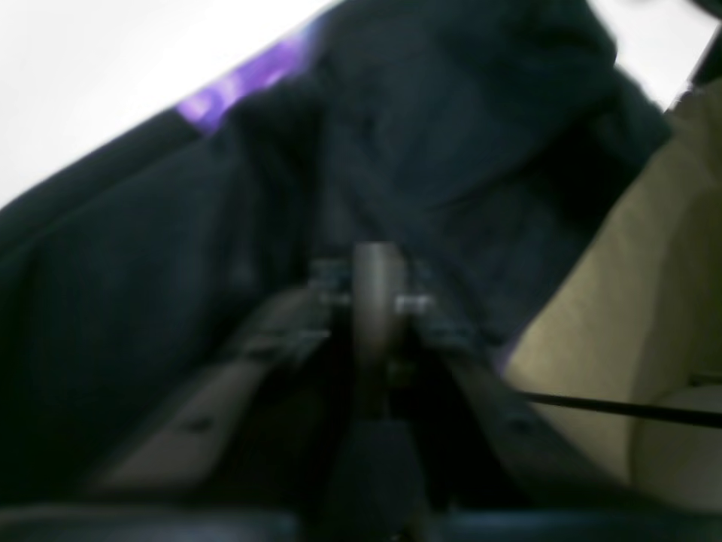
Q: Where in the image do you see the dark cloth, and how far from the camera (in centimetres)? If it isn't there, say "NOT_FOUND".
A: x=101, y=286, 13.6 centimeters
